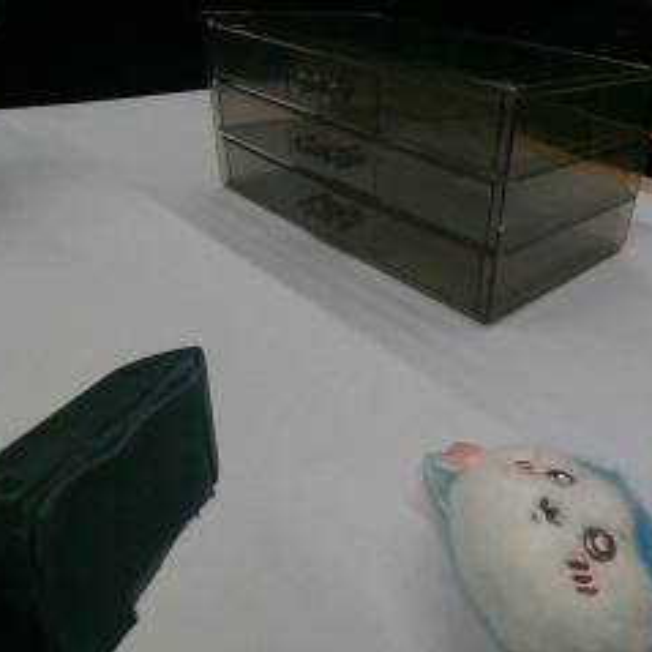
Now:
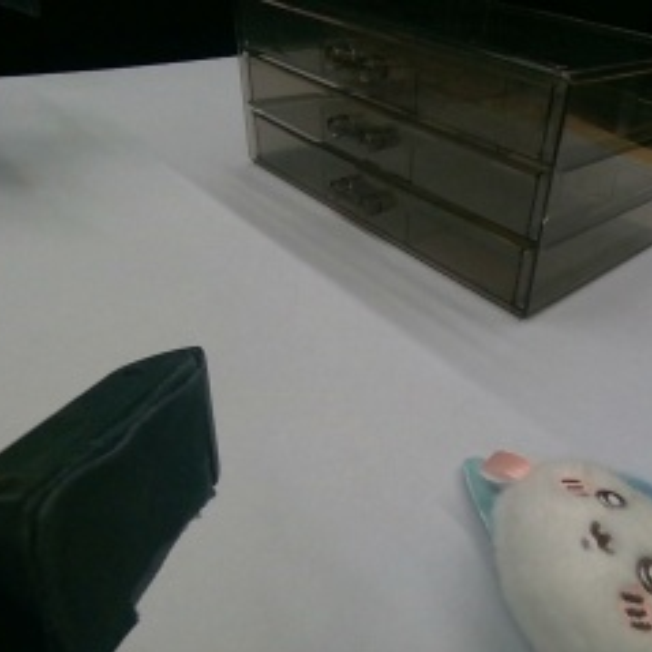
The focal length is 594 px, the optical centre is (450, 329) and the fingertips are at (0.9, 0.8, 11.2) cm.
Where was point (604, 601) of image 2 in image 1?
[551, 568]
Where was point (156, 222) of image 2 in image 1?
[129, 243]
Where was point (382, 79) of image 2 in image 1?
[345, 100]
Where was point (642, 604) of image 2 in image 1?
[587, 570]
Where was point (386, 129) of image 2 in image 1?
[350, 148]
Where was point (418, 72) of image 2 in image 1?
[380, 92]
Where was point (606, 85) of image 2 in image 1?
[556, 102]
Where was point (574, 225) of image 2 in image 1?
[531, 233]
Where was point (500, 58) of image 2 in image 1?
[455, 76]
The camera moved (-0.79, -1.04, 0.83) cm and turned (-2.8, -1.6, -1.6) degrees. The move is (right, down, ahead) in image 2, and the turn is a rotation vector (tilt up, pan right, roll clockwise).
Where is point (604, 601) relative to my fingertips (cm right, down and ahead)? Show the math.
Match in image 1: (551, 568)
Lens distortion: small
With the camera's turn undone = (551, 568) rotated by (2.8, 1.6, 1.6) degrees = (560, 539)
Shift in y = 539 - 601 = -62 px
Pixels from centre = 539 - 329 = 210 px
Depth = (focal length × move down - pixels from centre × move ahead) / shift = (594 × (-1.04) - 210 × 0.83) / (-62) = (-617.76 - 174.3) / (-62) = -792.06 / (-62) = 12.8 cm
Right of the camera = (x - centre x) × depth / focal length = (604 - 450) × 12.8 / 594 = 3.3 cm
Down from the camera = (y - centre y) × depth / focal length = (601 - 329) × 12.8 / 594 = 5.9 cm
From the fingertips = (right, down, depth) - fingertips = (3.3, 5.9, 12.8) - (0.9, 0.8, 11.2) = (2.4, 5.1, 1.6) cm
Between the fingers? no
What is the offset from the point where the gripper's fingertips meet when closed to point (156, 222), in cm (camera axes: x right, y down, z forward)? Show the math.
Match in image 1: (129, 243)
Lens distortion: small
With the camera's turn undone = (129, 243) rotated by (2.8, 1.6, 1.6) degrees = (150, 206)
Shift in y = 206 - 222 = -16 px
Pixels from centre = 206 - 329 = -123 px
Depth = (focal length × move down - pixels from centre × move ahead) / shift = (594 × (-1.04) - (-123) × 0.83) / (-16) = (-617.76 - (-102.09)) / (-16) = -515.67 / (-16) = 32.2 cm
Right of the camera = (x - centre x) × depth / focal length = (156 - 450) × 32.2 / 594 = -15.9 cm
Down from the camera = (y - centre y) × depth / focal length = (222 - 329) × 32.2 / 594 = -5.8 cm
From the fingertips = (right, down, depth) - fingertips = (-15.9, -5.8, 32.2) - (0.9, 0.8, 11.2) = (-16.8, -6.6, 21.0) cm
Between the fingers? no
